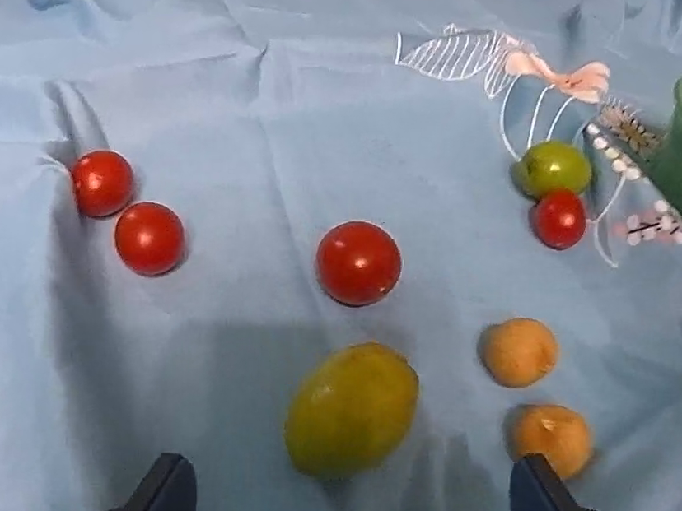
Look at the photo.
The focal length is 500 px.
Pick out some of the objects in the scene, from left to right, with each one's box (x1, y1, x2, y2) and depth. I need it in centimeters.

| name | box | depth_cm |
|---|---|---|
| red cherry tomato | [72, 150, 134, 218] | 18.3 |
| red cherry tomato | [114, 202, 185, 276] | 17.2 |
| green lime | [284, 342, 419, 480] | 13.8 |
| red cherry tomato | [316, 221, 401, 307] | 17.7 |
| small orange fruit | [481, 318, 559, 388] | 17.1 |
| small orange fruit | [511, 405, 593, 480] | 15.2 |
| green lime | [512, 141, 592, 200] | 23.3 |
| red cherry tomato | [530, 189, 586, 249] | 22.4 |

